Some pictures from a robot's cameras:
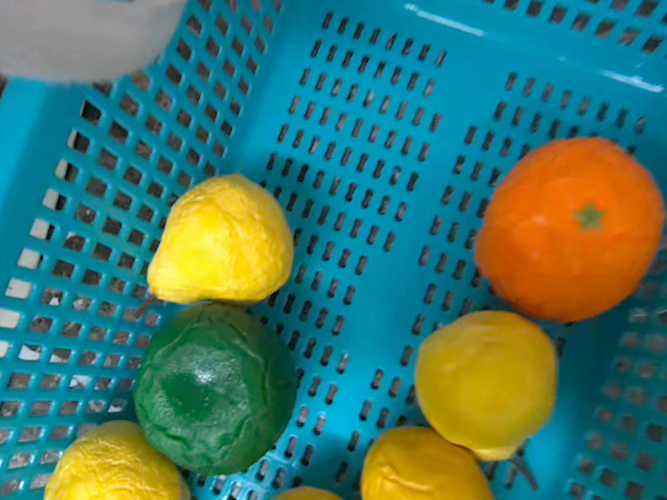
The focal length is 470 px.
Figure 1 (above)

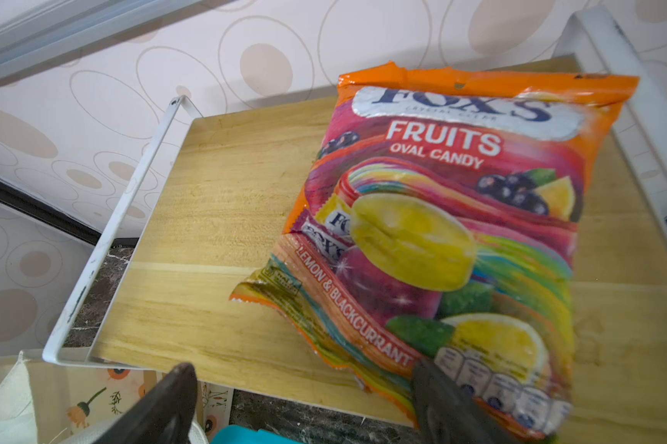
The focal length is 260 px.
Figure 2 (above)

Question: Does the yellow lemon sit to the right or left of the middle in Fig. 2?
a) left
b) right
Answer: b)

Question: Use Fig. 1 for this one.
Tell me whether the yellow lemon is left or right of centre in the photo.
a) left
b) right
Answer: a)

